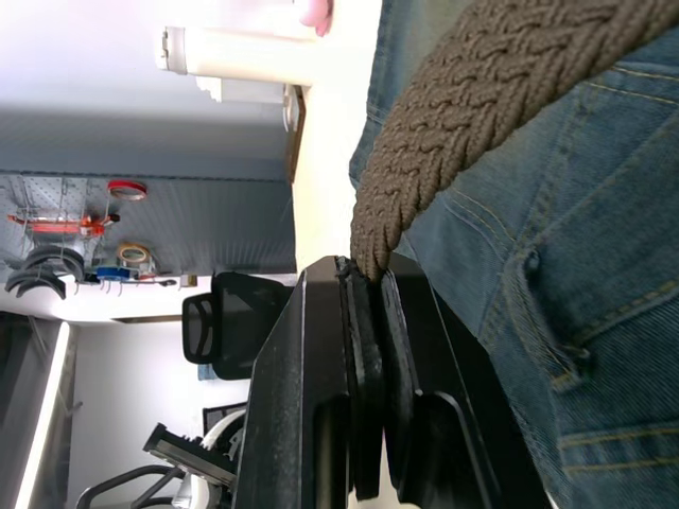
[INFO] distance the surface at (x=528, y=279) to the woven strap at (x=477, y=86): 12.7 cm.
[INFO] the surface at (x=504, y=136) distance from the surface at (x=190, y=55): 59.0 cm.
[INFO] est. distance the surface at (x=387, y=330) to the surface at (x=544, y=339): 11.6 cm.
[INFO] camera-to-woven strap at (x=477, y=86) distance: 6.4 cm.
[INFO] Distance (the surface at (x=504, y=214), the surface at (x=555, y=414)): 8.7 cm.
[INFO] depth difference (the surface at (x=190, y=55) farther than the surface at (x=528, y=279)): 38.2 cm.
